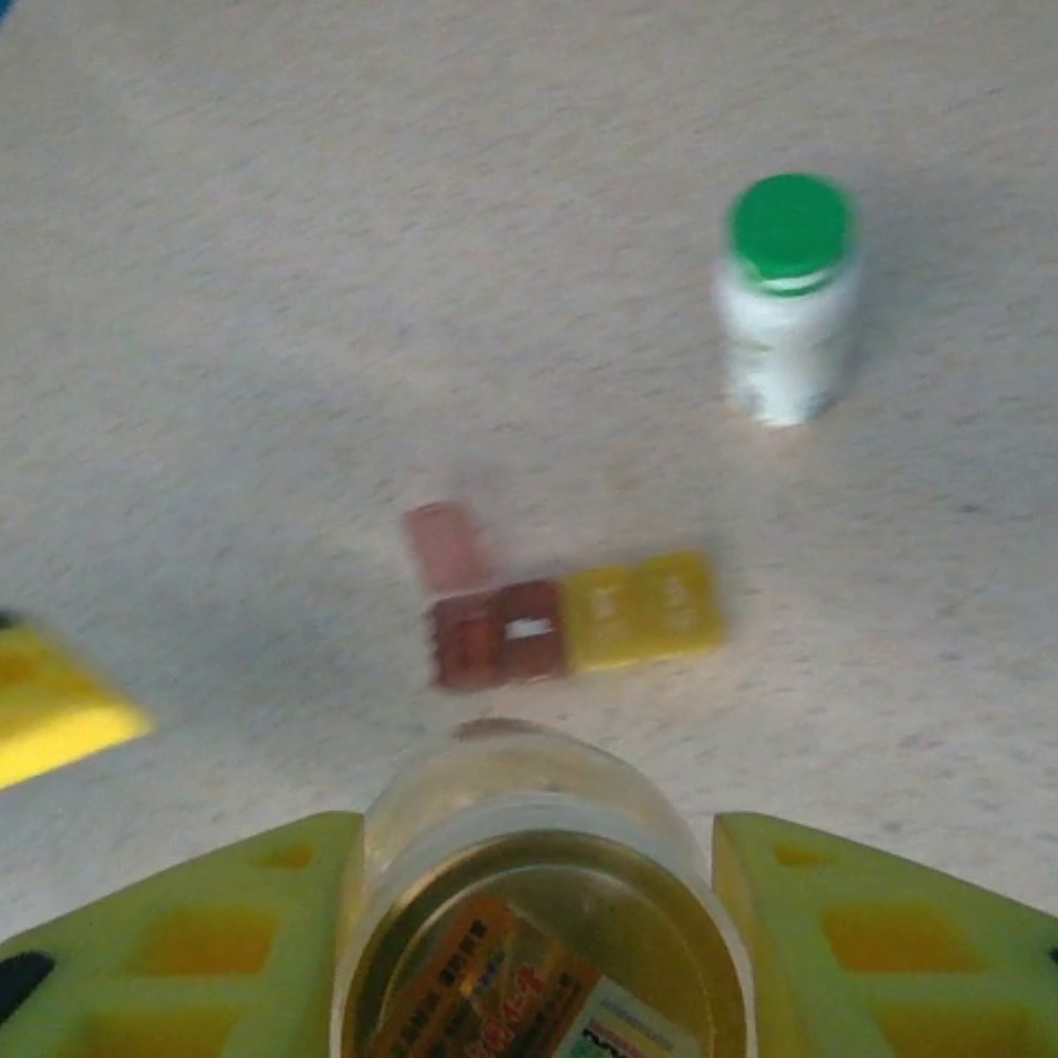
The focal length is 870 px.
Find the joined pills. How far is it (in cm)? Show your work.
Location: (575, 623)
Edge pixels: (437, 600), (707, 555)
Span in the image = √((707 - 437)² + (600 - 555)²) = 274 px
True span ≈ 11.2 cm
Depth = focal length × true span / span in the image = 870 × 11.2 / 274 = 35.6 cm
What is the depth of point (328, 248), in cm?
47.1
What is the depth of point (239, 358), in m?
0.460
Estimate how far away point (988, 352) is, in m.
0.362
